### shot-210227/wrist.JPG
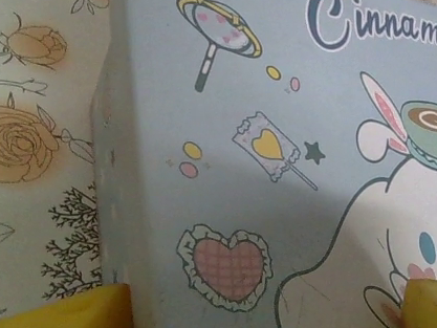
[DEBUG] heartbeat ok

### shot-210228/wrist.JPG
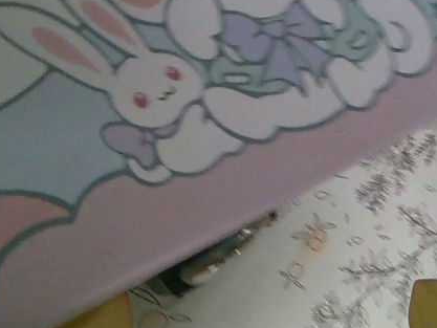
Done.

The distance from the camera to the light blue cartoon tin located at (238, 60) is 2.8 inches.
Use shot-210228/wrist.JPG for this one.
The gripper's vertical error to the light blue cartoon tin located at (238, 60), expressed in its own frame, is 2.2 inches up.
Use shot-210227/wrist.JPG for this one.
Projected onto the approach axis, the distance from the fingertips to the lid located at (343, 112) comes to 1.3 inches.
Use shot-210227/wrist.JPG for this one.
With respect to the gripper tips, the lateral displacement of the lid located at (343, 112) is 0.8 inches to the right.
